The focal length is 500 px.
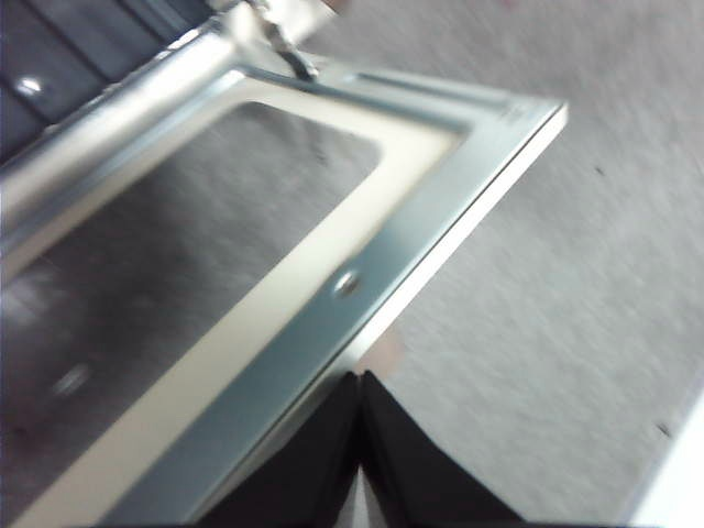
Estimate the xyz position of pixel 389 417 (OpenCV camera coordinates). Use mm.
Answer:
(6, 29, 94)

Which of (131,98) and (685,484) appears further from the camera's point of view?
(685,484)

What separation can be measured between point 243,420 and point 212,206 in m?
0.174

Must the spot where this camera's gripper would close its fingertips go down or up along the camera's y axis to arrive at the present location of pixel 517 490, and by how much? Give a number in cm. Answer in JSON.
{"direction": "down", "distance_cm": 8.7}

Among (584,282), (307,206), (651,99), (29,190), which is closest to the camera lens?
(29,190)

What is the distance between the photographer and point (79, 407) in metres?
0.226

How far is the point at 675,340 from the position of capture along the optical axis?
30.5cm

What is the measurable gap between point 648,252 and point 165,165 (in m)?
0.293

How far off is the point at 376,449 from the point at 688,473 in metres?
0.282

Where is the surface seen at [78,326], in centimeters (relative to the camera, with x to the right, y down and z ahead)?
(-13.1, 2.9, 23.5)

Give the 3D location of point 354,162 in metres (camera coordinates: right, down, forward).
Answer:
(-0.003, -0.059, 0.289)

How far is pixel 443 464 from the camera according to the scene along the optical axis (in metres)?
0.078

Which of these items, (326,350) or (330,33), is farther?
(330,33)

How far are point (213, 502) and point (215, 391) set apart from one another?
0.029m

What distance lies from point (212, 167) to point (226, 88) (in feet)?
0.137

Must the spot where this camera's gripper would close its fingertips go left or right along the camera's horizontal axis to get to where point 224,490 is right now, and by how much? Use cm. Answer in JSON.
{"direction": "left", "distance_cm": 2.8}

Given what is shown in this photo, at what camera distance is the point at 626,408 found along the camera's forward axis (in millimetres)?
286

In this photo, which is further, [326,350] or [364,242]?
[364,242]

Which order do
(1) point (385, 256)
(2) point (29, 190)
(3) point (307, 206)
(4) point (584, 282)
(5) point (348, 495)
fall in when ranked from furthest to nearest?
1. (4) point (584, 282)
2. (3) point (307, 206)
3. (2) point (29, 190)
4. (1) point (385, 256)
5. (5) point (348, 495)

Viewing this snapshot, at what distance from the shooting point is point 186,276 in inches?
9.88

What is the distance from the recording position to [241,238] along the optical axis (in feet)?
0.860

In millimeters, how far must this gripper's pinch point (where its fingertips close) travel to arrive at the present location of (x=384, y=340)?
143

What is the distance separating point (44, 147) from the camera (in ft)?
0.742

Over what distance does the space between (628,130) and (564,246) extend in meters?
0.105

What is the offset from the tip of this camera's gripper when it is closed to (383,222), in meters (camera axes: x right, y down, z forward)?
(0.005, -0.041, 0.016)

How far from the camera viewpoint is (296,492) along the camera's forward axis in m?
0.074

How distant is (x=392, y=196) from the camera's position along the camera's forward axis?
148mm
